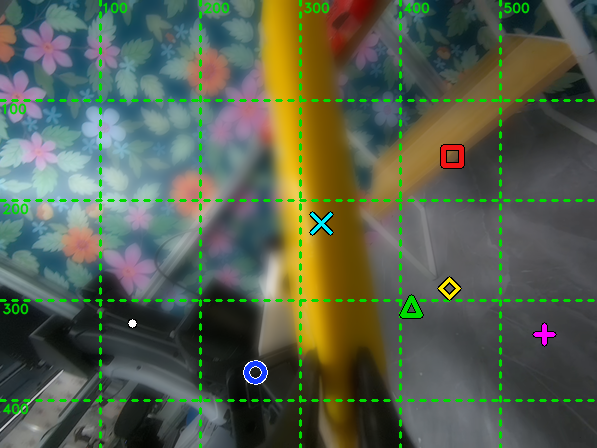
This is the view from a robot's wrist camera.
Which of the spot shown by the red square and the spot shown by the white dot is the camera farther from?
The spot shown by the white dot.
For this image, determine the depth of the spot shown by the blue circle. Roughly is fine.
Approximately 18 centimetres.
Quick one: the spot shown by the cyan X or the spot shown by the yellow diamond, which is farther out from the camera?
The spot shown by the yellow diamond.
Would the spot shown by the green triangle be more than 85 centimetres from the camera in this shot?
No.
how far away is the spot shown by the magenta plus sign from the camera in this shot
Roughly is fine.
Approximately 23 centimetres.
